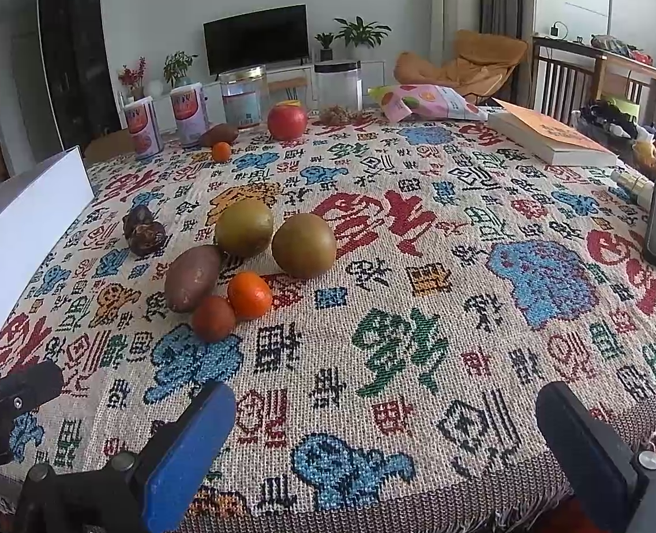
depth from camera for pixel (431,326) Approx. 22.0 centimeters
depth from camera for pixel (165,271) Approx. 30.9 centimeters
depth from camera for pixel (539,165) Approx. 40.9 centimeters
depth from camera for pixel (205,74) Approx. 262.0 centimeters
